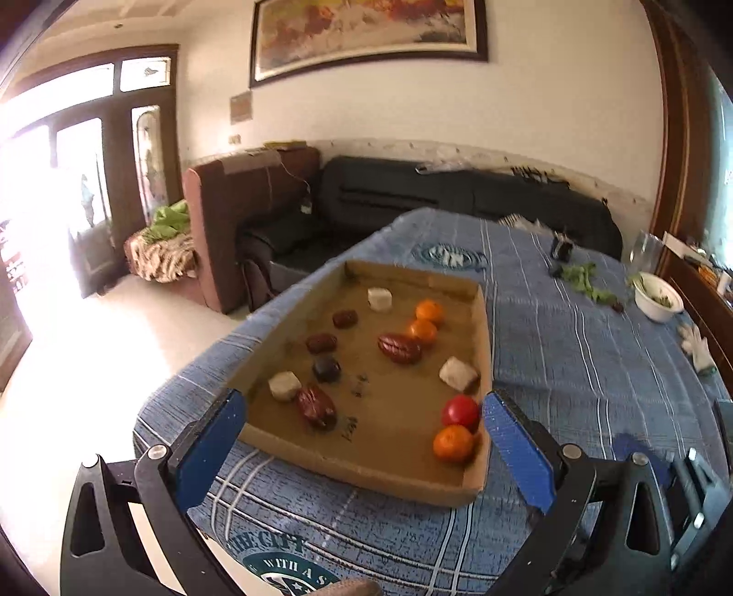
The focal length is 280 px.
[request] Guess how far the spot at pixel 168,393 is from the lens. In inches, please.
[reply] 9.0 inches
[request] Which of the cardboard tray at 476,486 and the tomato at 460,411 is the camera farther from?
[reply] the tomato
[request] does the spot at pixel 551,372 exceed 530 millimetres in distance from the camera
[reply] no
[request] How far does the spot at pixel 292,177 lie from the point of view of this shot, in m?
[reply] 1.609 metres
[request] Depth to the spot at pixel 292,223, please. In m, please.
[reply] 1.503 metres
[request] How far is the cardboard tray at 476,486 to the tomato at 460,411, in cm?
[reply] 6.8 centimetres
